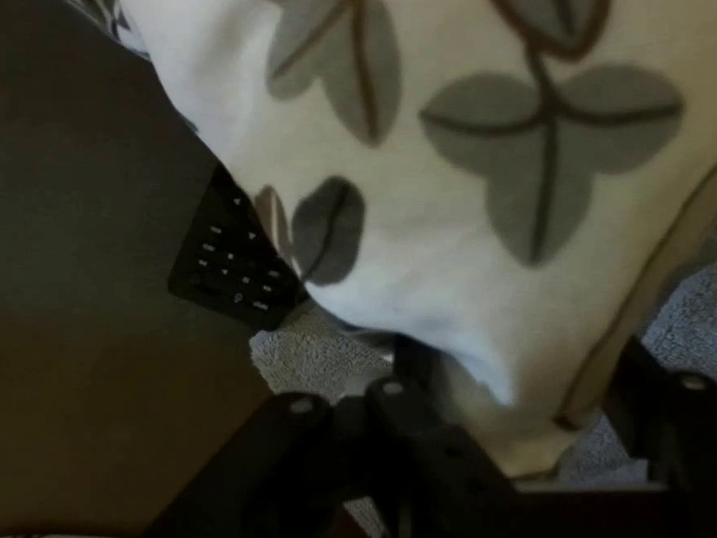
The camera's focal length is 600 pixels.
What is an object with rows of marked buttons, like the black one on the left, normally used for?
Pressing keys to enter input
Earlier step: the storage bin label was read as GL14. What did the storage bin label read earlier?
GL14
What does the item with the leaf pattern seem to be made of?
Fabric
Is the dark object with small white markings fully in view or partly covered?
Partly covered
Please determine how far apart the black keypad near (234, 259) and the surface at (123, 206) are. Reply in plain English.
The distance from the black keypad near (234, 259) to the surface at (123, 206) is 7.5 cm.
What's the camera depth reading for the black keypad near (234, 259)? Reply in plain English.
The black keypad near (234, 259) appears at a camera distance of 27.9 cm.
